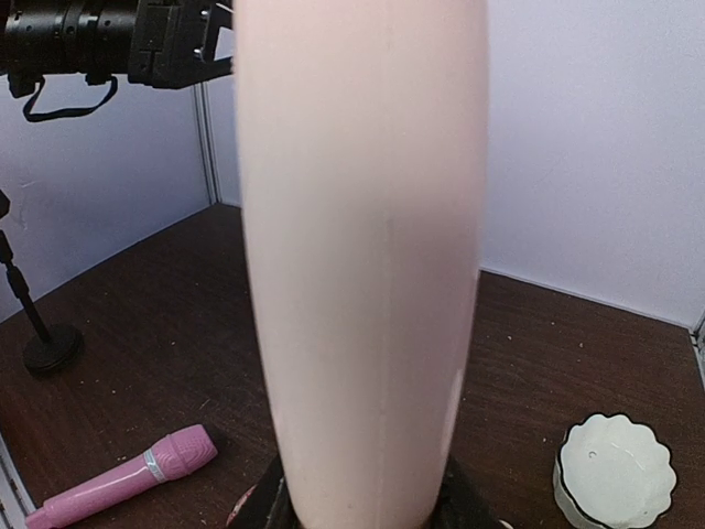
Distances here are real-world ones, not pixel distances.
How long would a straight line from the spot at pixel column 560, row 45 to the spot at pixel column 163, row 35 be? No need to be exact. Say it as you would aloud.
five hundred fifty millimetres
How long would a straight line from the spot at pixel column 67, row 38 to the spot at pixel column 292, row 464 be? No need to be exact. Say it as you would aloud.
two hundred fifty-five millimetres
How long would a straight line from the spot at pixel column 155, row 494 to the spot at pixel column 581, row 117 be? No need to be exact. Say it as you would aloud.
seven hundred forty-one millimetres
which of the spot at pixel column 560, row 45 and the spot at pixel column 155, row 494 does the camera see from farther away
the spot at pixel column 560, row 45
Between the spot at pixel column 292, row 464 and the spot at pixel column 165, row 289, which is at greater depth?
the spot at pixel column 165, row 289
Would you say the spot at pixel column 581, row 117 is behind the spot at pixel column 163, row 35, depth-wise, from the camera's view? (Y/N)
Y
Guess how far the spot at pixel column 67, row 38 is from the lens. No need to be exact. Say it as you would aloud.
one hundred fifty millimetres
